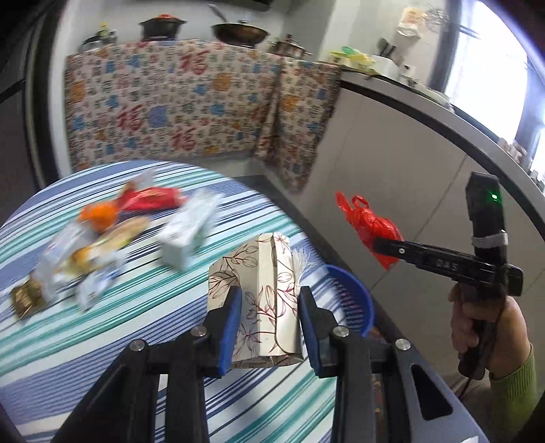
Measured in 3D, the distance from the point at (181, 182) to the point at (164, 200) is 10.7 centimeters.
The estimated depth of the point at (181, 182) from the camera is 39.1 centimeters.
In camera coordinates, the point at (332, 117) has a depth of 72.2 centimeters.
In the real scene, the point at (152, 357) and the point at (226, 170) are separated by 112.1 centimeters, point to point.
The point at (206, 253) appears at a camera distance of 27.8 centimeters.
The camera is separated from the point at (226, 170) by 109.1 centimeters.
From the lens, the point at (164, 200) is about 29.9 centimeters away.
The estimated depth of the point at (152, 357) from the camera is 6.2 centimeters.
